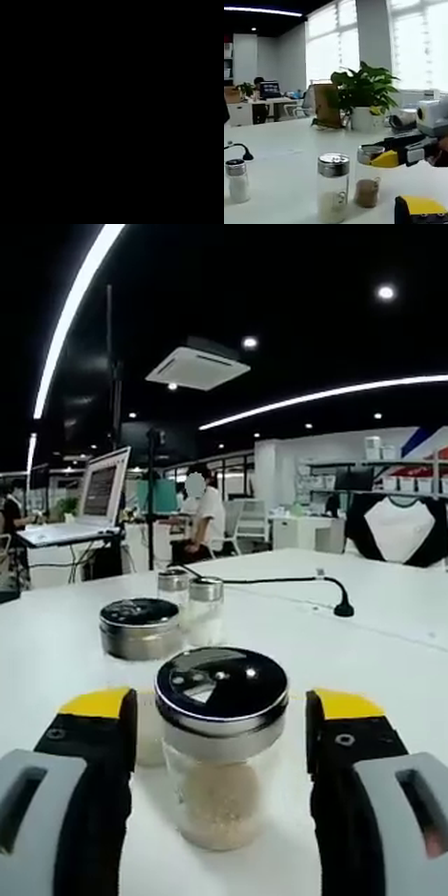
- Is the gap between the camera and the taller silver-lidded jar located at (x=333, y=188) smaller than 0.52 feet?
- No.
- Find the distance between the spot at pixel (x=286, y=144) and the camera.
- I'd say 2.6 feet.
- Work out how far the spot at pixel (x=442, y=187) is from the camera's viewpoint.
- Roughly 1.4 feet from the viewpoint.
- Need depth of the spot at pixel (x=234, y=66) from the camera.
- It's roughly 15.1 feet from the lens.
- closest to cam between the spot at pixel (x=288, y=78) and the spot at pixel (x=415, y=34)?
- Pretty sure it's the spot at pixel (x=415, y=34).
